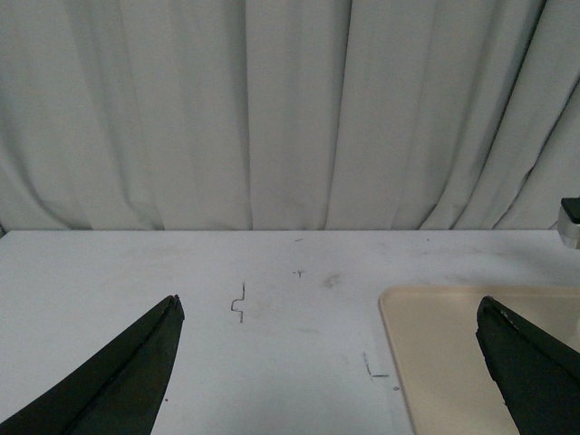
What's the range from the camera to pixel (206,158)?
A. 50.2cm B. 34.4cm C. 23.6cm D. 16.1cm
A
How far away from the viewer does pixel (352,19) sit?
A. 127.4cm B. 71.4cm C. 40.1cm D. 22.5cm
C
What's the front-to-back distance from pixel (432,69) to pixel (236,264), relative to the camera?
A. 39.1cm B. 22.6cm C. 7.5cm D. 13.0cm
C
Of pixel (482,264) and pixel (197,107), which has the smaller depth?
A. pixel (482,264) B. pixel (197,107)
B
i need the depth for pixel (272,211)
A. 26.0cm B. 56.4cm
B
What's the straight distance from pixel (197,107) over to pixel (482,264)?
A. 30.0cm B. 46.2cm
B
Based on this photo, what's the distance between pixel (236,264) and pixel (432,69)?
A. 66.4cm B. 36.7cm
B
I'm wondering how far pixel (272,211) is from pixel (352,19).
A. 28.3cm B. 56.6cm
A
